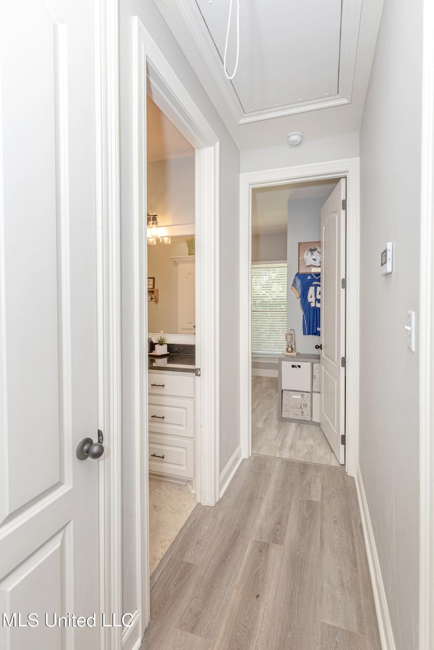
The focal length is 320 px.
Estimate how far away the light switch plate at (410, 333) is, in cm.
96.5
